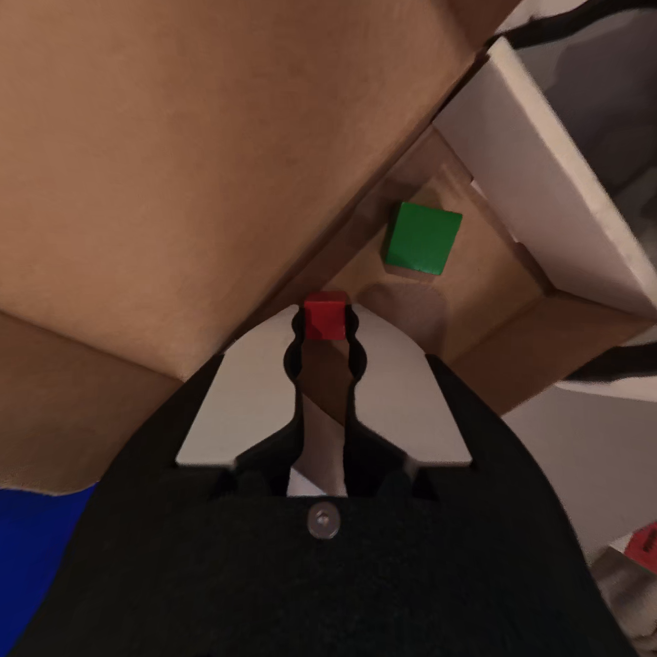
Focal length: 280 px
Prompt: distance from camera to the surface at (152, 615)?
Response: Approximately 0.039 metres

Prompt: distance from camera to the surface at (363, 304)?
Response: Approximately 0.152 metres

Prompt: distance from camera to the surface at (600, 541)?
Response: Approximately 0.206 metres

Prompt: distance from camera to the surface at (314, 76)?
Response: Approximately 0.065 metres

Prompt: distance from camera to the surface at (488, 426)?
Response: Approximately 0.070 metres

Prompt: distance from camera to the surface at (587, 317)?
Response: Approximately 0.112 metres

